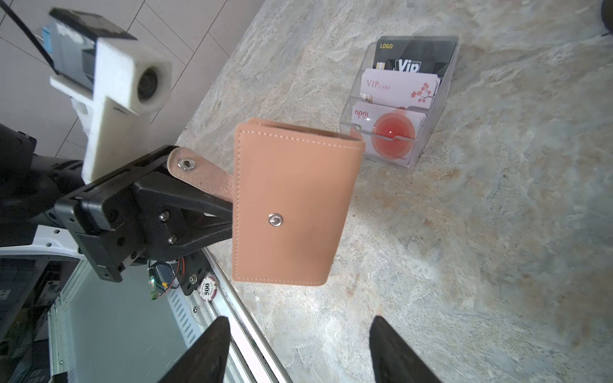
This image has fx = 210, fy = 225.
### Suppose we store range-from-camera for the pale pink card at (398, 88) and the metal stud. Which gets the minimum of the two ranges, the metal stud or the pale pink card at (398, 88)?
the metal stud

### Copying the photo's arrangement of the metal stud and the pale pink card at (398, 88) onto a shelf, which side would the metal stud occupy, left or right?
left

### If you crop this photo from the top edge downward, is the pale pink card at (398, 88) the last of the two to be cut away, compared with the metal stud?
no

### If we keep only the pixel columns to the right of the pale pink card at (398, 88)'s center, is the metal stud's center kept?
no

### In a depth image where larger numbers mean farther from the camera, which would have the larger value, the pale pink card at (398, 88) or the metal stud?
the pale pink card

